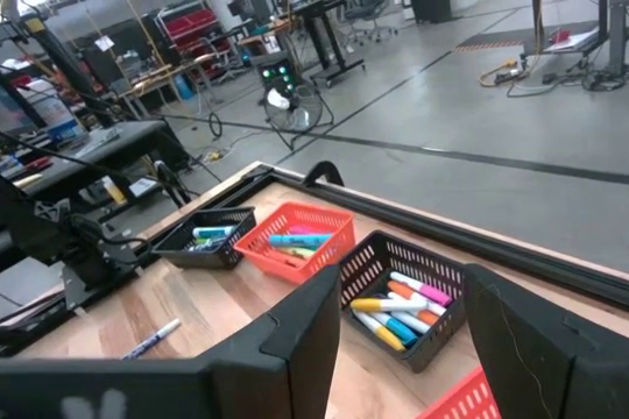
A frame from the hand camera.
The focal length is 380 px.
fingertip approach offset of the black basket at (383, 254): 12.5 inches
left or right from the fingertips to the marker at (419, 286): Right
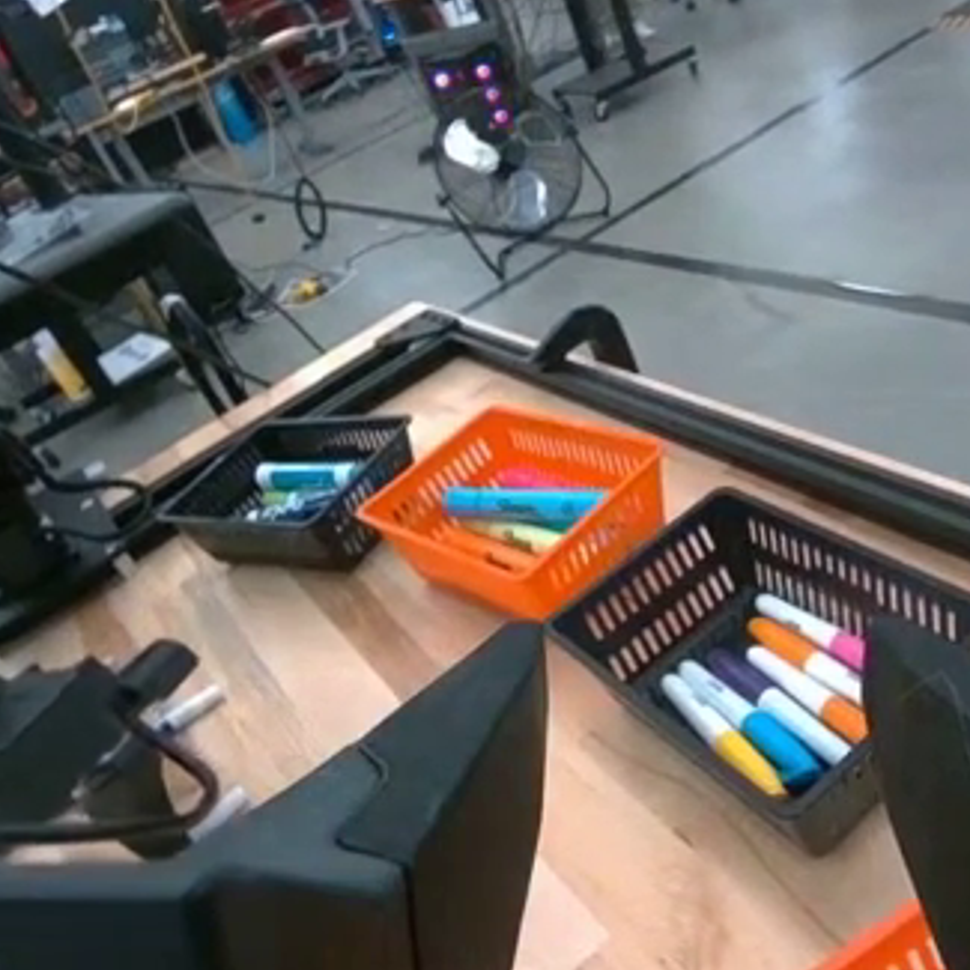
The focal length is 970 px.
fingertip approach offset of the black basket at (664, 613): 11.9 inches
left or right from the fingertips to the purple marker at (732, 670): Right
